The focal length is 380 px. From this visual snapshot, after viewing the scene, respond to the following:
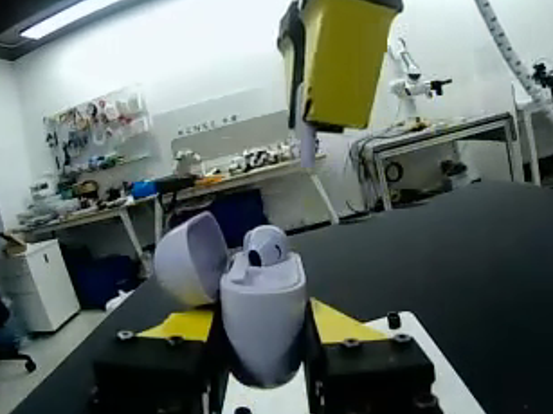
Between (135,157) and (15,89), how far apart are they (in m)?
1.698

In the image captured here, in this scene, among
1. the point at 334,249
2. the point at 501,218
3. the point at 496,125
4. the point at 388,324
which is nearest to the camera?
the point at 388,324

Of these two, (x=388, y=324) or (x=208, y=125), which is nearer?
(x=388, y=324)

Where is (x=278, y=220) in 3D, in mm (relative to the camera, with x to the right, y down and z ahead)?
(15, 111, 3120)

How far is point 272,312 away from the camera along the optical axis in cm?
9.2

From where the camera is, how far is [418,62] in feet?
9.048

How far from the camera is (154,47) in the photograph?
9.943 feet

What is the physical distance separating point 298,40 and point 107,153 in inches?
135.91

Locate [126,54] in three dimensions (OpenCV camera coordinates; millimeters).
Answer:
(-1364, -1353, 3059)

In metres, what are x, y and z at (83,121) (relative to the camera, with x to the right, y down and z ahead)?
(-1.803, -0.758, 3.162)

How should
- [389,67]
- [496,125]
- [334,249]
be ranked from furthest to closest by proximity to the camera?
[389,67] > [496,125] > [334,249]

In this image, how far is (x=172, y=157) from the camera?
3.140 meters

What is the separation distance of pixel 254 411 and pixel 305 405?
35 mm

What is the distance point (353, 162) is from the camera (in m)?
2.915

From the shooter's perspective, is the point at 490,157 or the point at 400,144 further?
the point at 490,157

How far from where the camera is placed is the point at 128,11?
9.811ft

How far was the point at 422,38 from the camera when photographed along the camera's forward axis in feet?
8.926

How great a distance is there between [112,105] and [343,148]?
2.060m

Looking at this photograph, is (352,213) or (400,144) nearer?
(400,144)

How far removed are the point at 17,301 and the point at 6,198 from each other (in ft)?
3.792

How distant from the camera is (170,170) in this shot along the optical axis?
3150mm

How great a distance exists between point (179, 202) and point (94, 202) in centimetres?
87.3

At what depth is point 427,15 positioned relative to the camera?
8.793 feet
